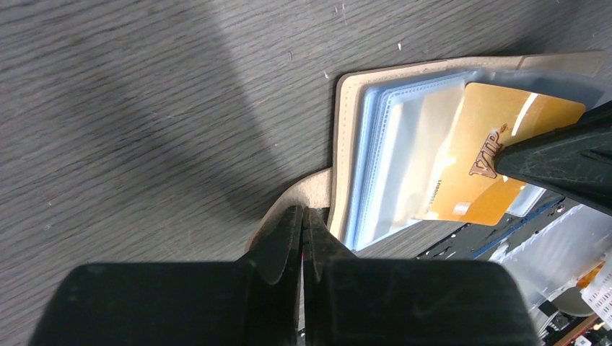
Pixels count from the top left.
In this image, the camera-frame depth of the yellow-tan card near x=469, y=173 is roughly 17.3cm.
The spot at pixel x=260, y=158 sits 12.5cm from the camera.
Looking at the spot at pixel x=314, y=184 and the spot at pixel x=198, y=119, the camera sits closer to the spot at pixel x=198, y=119.
